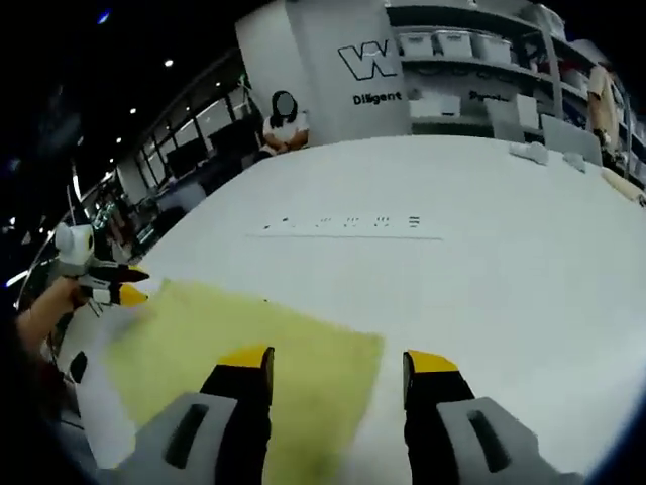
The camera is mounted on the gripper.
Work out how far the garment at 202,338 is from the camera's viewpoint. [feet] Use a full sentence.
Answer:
From the lens, the garment at 202,338 is about 0.6 ft away.
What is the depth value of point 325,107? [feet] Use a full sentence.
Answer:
Measured from the camera, point 325,107 is 6.6 ft away.
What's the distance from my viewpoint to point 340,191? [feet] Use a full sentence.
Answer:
From the look of it, point 340,191 is 1.2 ft from the camera.
